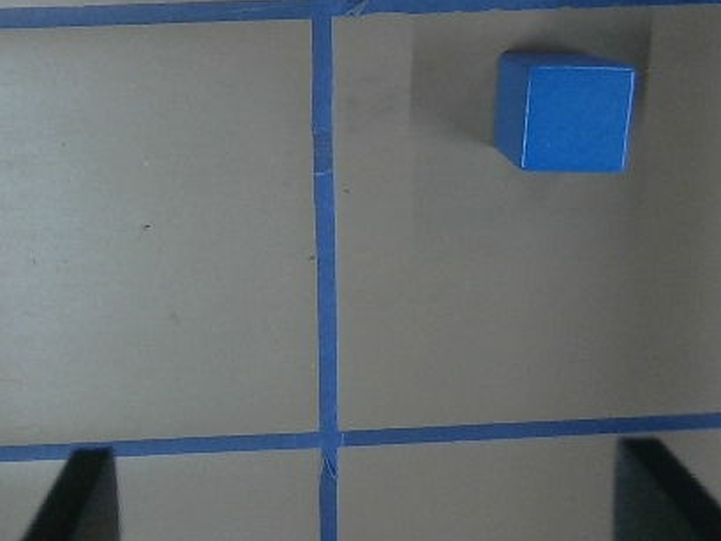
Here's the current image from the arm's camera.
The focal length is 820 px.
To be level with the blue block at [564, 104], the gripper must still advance 8.5 inches.
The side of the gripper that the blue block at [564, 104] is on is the right.
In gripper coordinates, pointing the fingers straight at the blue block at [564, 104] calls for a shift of 4.2 inches right and 2.4 inches up.
